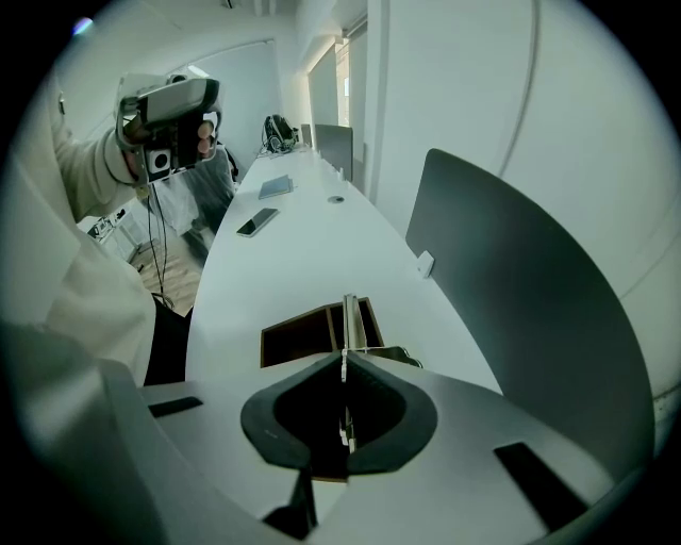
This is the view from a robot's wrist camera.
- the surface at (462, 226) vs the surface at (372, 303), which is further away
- The surface at (372, 303)
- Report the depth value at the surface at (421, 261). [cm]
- Approx. 35.1 centimetres
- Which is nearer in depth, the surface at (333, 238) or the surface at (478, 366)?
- The surface at (478, 366)
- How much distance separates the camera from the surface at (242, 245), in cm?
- Approx. 44.6 centimetres
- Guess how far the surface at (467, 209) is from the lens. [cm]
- Approx. 20.8 centimetres
